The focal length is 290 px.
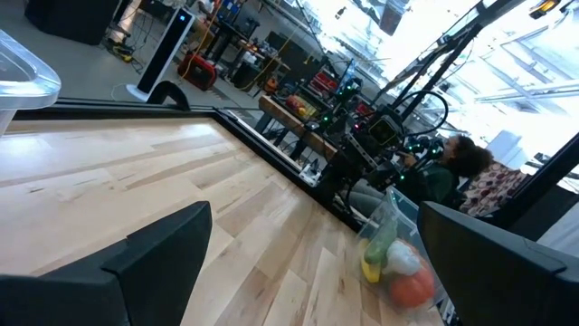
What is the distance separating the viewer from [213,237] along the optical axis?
0.384 m

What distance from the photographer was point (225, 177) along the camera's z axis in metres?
0.548

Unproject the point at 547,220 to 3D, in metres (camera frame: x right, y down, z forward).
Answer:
(2.488, 0.533, 2.813)

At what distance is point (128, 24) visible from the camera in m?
3.921

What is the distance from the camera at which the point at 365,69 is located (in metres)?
5.015

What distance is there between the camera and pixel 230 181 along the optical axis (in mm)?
547

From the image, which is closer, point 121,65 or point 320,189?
point 320,189

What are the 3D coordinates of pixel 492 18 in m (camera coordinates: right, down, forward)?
(1.659, -1.210, 2.390)

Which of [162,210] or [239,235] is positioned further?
[239,235]

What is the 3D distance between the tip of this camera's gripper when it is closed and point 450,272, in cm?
4.6

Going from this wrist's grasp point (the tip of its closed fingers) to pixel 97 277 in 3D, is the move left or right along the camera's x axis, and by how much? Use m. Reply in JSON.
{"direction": "left", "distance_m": 0.048}

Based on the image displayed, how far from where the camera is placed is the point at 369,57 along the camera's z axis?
16.186ft

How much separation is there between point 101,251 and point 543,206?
3904 mm

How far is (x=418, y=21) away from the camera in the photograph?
14.831 feet

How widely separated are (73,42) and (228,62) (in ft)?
8.452

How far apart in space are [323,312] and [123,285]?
38.7 cm

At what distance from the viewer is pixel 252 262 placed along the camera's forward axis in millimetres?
393

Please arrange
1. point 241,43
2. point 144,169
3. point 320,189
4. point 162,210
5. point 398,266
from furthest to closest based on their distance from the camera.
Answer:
point 241,43 → point 320,189 → point 398,266 → point 144,169 → point 162,210

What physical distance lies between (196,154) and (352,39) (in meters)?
5.019

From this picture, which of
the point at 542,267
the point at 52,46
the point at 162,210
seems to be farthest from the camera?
the point at 52,46

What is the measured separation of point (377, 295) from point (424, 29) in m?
5.001

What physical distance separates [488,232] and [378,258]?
48.6 centimetres

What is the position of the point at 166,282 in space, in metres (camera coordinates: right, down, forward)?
(-0.033, 0.031, 0.077)

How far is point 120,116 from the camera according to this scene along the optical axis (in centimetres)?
48.2

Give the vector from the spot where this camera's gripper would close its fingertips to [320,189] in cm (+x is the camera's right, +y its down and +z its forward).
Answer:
(6.7, 4.4, 65.9)

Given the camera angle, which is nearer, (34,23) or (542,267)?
(542,267)

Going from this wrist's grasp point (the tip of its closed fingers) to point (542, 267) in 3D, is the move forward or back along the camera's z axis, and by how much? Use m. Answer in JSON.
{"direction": "back", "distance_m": 0.049}
